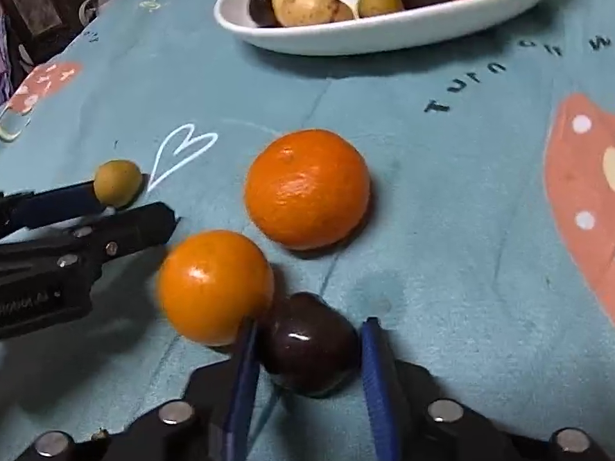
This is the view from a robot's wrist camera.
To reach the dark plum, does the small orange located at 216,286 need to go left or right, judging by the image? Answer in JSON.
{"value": "right"}
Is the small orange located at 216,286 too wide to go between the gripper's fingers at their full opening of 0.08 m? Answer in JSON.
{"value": false}
